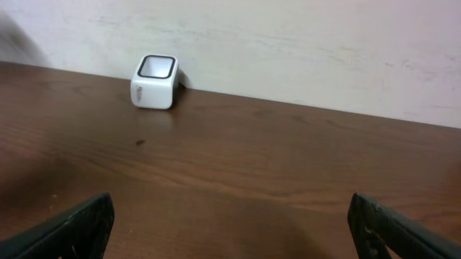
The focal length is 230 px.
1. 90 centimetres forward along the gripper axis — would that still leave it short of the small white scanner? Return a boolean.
False
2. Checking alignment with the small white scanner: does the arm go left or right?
left
